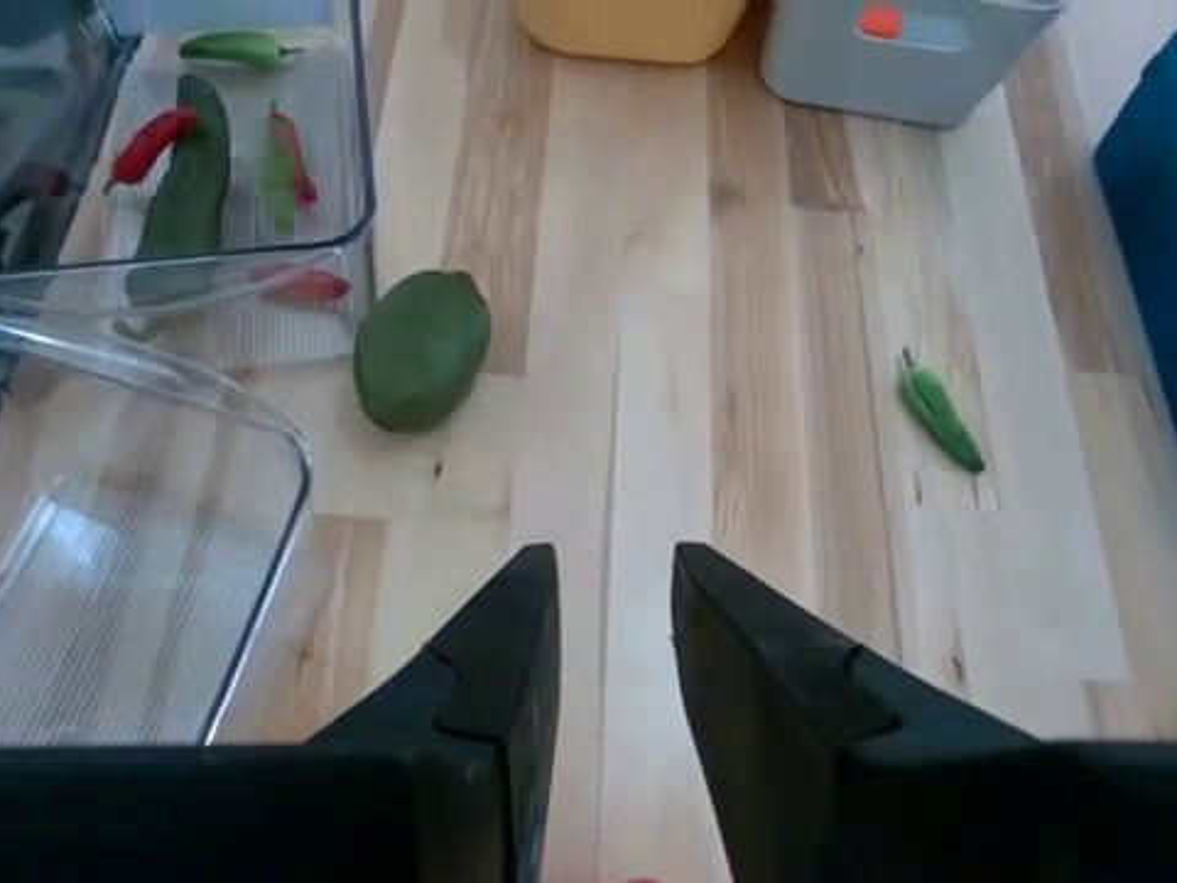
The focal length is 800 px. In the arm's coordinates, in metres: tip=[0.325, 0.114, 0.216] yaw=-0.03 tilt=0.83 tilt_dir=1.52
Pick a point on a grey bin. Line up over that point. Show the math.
Grey bin: pixel (918, 77)
Spot straight below the gripper: (560, 757)
Error right in the image ≈ 0.191 m
Error up in the image ≈ 0.331 m
Image right, in the arm's axes = (cos(yaw), sin(yaw)) = (cos(-0.03), sin(-0.03)) = (1.000, -0.030)
Image up, in the arm's axes = (-sin(yaw), cos(yaw)) = (0.030, 1.000)
Move = error right × image right + error up × image up = 0.191 × (1.000, -0.030) + 0.331 × (0.030, 1.000) = (0.201, 0.325) m
Target = tip + move = (0.325, 0.114) + (0.201, 0.325) = (0.526, 0.439) m
Length of the move = √(0.201² + 0.325²) = 0.382 m
Lined up to begin with (within 0.02 m)? 0.382 ≥ 0.02, so no
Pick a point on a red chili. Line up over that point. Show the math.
Red chili: pixel (172, 123)
Spot straight below the gripper: (560, 757)
Error right in the image ≈ -0.181 m
Error up in the image ≈ 0.272 m
Image right, in the arm's axes = (cos(yaw), sin(yaw)) = (cos(-0.03), sin(-0.03)) = (1.000, -0.030)
Image up, in the arm's axes = (-sin(yaw), cos(yaw)) = (0.030, 1.000)
Move = error right × image right + error up × image up = -0.181 × (1.000, -0.030) + 0.272 × (0.030, 1.000) = (-0.173, 0.277) m
Target = tip + move = (0.325, 0.114) + (-0.173, 0.277) = (0.152, 0.391) m
Length of the move = √((-0.173)² + 0.277²) = 0.327 m
Lined up to begin with (within 0.02 m)? 0.327 ≥ 0.02, so no
